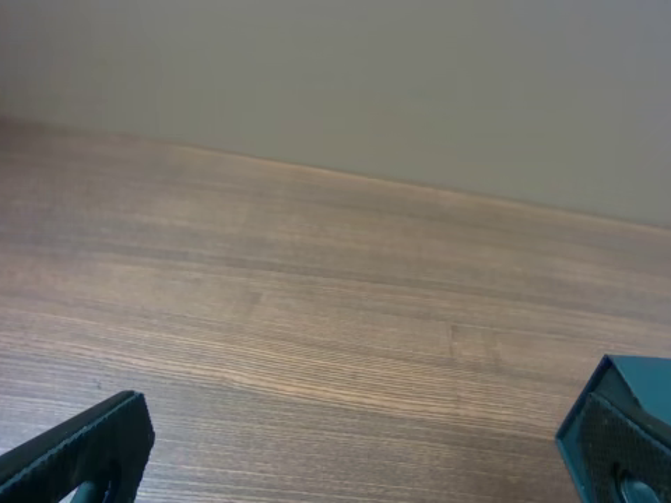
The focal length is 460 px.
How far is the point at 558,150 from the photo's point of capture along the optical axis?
0.57 metres

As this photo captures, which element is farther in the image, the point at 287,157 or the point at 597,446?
the point at 287,157

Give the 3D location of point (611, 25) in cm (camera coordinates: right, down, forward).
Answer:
(31.1, -25.5, 48.5)

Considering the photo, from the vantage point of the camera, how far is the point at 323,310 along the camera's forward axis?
0.38 meters

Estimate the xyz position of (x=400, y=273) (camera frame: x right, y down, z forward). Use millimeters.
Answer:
(64, 21, 438)

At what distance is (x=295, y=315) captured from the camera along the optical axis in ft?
1.22

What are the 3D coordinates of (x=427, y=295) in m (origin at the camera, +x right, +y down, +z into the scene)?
(0.085, 0.040, 0.412)

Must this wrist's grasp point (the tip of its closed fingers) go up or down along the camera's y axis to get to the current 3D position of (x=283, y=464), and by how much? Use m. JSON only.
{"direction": "down", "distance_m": 0.089}

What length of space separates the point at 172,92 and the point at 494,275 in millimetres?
459

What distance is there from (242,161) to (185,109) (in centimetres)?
9.9

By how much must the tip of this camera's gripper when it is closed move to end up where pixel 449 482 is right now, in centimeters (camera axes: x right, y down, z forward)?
(6.2, 10.3, 16.8)

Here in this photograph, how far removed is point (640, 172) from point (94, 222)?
65.1cm

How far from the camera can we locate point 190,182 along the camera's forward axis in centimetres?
54.4

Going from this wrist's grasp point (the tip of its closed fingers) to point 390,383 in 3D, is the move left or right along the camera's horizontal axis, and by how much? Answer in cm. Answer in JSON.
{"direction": "right", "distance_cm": 3.4}

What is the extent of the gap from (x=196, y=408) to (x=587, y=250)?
0.46 metres

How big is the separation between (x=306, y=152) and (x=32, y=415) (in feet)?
1.43

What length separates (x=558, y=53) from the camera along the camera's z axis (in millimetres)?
509

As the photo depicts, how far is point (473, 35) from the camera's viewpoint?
20.14 inches

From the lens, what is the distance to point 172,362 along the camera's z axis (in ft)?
1.04

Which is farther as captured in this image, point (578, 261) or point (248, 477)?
point (578, 261)

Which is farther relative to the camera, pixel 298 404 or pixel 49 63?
pixel 49 63

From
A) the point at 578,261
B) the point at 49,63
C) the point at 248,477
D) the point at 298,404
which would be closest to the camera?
the point at 248,477

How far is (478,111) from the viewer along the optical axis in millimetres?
558

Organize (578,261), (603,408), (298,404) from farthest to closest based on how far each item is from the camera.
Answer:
(578,261)
(298,404)
(603,408)

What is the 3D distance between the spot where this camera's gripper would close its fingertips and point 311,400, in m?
0.22

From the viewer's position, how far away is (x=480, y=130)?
1.872ft

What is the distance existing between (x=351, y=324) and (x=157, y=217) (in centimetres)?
23.8
